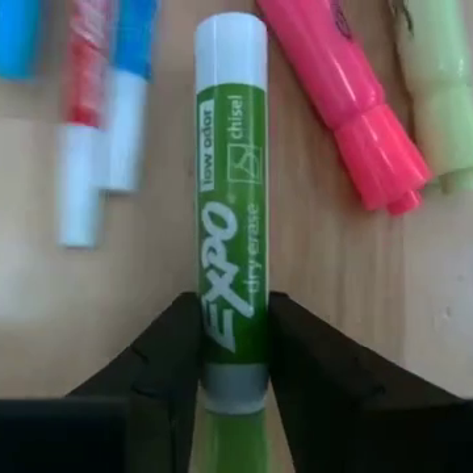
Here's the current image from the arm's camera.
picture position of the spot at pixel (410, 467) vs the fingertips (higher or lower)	lower
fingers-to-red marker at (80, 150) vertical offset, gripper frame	4.1 cm up
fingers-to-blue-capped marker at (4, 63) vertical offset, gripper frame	6.0 cm up
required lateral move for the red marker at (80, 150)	left
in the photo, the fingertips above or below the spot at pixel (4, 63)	below
